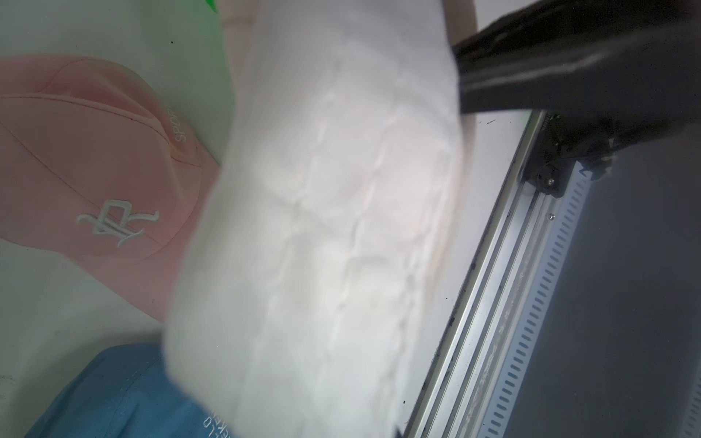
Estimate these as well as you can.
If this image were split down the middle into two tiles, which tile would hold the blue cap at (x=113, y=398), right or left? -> Left.
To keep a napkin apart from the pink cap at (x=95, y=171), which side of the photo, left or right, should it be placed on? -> Right.
